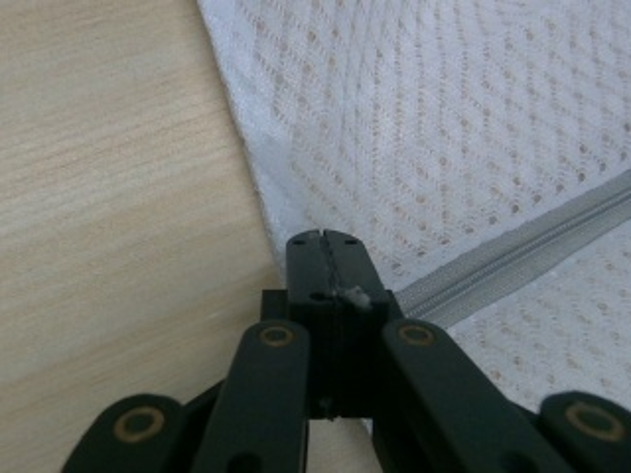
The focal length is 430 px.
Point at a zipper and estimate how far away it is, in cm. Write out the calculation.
Pixel: (560, 221)
Opposite edges: (549, 211), (571, 253)
Span in pixels = sqrt((571 - 549)^2 + (253 - 211)^2) = 47 px
True span ≈ 1.5 cm
Distance = focal length * true span / span in pixels = 430 * 1.5 / 47 = 13.7 cm
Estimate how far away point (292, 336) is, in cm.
7.0
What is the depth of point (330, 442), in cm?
10.0
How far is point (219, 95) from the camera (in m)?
0.113
